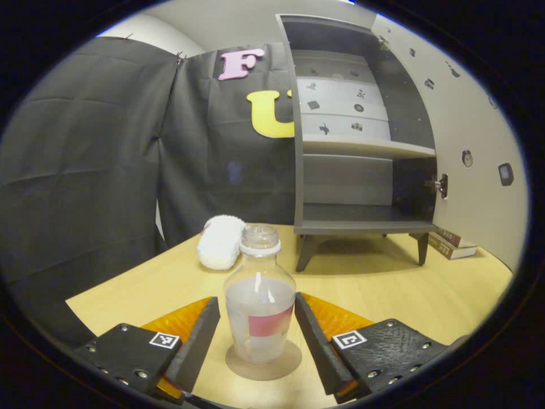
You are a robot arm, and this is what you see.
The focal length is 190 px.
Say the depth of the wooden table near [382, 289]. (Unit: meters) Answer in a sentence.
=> Measured from the camera, the wooden table near [382, 289] is 0.33 m away.
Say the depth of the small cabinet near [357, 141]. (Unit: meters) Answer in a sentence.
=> Measured from the camera, the small cabinet near [357, 141] is 0.34 m away.
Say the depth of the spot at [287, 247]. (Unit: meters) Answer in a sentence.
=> Measured from the camera, the spot at [287, 247] is 0.62 m away.
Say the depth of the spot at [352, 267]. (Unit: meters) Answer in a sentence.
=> Measured from the camera, the spot at [352, 267] is 0.45 m away.
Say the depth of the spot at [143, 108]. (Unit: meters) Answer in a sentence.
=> Measured from the camera, the spot at [143, 108] is 0.72 m away.
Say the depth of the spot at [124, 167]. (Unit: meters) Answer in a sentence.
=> Measured from the camera, the spot at [124, 167] is 0.68 m away.
